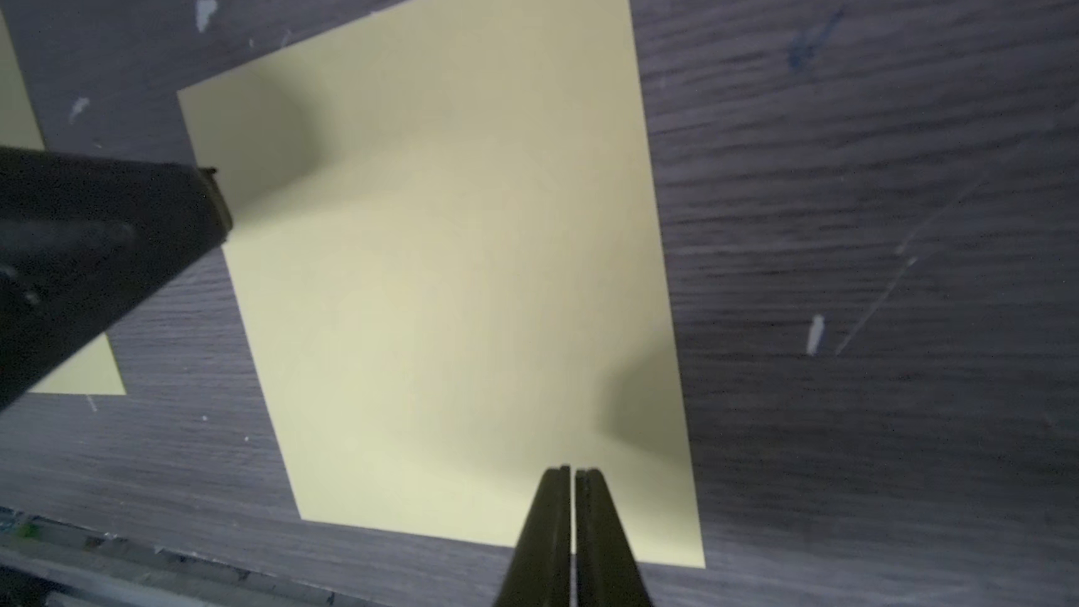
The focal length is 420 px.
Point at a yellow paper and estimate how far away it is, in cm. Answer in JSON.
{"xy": [429, 149], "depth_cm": 11.0}
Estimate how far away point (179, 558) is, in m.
0.190
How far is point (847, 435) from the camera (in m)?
0.092
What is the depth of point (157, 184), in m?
0.084
